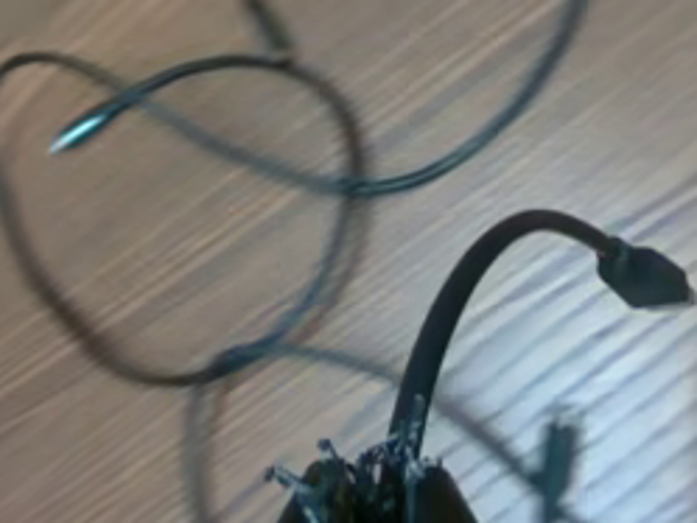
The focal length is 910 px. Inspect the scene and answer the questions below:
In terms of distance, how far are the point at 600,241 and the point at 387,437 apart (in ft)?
0.36

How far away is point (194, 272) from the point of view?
0.40m

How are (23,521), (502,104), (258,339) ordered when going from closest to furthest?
(502,104) < (258,339) < (23,521)

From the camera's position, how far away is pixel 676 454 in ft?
1.03

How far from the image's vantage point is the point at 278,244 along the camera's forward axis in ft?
1.27

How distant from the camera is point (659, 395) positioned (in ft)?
1.05

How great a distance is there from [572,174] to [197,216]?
164 millimetres

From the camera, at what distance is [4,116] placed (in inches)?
17.89

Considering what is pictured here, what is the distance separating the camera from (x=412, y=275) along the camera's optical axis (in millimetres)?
362

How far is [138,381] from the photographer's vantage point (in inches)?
15.76

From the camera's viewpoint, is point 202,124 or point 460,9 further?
point 202,124

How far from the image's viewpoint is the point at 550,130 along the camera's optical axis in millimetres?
350

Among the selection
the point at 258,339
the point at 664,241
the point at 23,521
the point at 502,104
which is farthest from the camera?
the point at 23,521

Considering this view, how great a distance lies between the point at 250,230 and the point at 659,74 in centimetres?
18.0

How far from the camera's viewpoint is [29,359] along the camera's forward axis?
423mm

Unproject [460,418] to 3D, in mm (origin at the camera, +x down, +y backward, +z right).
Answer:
(58, -346, 43)

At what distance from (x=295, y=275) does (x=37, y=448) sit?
141 millimetres

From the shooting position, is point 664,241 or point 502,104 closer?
point 664,241

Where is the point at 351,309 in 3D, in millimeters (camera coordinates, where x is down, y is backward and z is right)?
(18, -369, 2)

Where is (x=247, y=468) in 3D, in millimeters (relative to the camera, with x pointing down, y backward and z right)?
(82, -375, -40)

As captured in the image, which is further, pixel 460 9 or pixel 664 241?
pixel 460 9

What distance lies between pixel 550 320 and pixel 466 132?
0.270ft

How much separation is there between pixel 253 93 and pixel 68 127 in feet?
0.32
